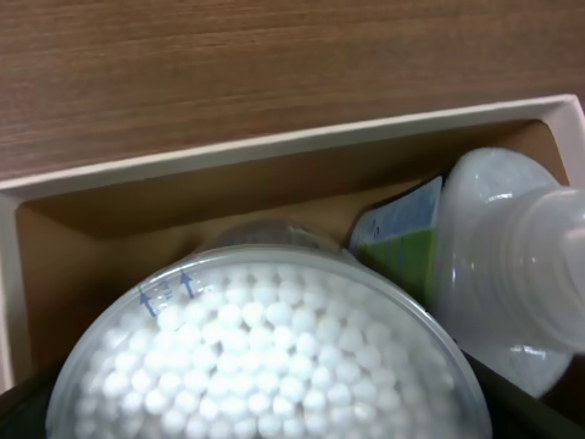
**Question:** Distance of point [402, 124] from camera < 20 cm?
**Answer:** Yes

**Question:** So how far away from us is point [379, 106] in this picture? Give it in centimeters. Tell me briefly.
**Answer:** The depth is 24.4 cm.

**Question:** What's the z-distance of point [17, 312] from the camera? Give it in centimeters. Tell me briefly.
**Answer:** About 10.4 cm from the camera.

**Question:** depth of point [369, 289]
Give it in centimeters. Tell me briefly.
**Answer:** 7.5 cm, roughly.

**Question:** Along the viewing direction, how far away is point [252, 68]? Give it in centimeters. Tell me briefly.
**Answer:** That's 23.4 cm.

